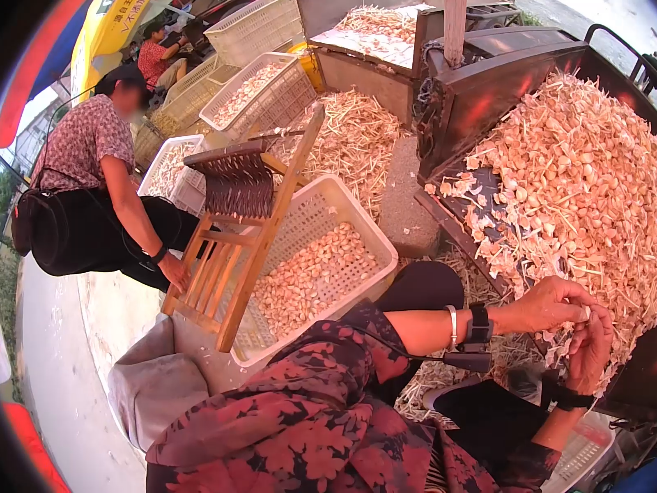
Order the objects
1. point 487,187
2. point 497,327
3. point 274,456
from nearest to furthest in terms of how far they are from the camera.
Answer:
point 274,456, point 497,327, point 487,187

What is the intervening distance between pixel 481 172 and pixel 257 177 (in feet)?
1.729

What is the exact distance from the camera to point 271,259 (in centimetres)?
84.7

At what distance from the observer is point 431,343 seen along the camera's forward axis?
10.87 inches

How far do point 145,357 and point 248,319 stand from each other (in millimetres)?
463

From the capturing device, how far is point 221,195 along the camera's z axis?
709mm

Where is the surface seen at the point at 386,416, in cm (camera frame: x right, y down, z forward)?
(5.8, 18.4, 22.6)

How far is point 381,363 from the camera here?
288 millimetres

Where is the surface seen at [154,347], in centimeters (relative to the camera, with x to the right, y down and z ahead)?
(-65.3, 35.7, 71.5)

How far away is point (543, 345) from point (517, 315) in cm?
19.2

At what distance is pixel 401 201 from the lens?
68.1 centimetres

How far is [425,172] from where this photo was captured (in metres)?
0.422

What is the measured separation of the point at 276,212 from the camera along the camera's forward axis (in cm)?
64.3

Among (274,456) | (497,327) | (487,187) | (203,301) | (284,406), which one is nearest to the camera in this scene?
(274,456)

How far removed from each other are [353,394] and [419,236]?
0.500m

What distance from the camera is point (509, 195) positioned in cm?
39.4

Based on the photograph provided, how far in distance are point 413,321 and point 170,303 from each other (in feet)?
2.157

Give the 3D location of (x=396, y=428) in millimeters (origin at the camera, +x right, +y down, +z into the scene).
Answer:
(65, 190, 208)

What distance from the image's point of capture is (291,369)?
0.205m

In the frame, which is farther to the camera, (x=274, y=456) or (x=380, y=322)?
(x=380, y=322)

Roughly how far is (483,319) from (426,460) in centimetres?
17.7

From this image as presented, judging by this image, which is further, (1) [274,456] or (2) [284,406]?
(2) [284,406]

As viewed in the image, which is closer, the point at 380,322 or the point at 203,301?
the point at 380,322
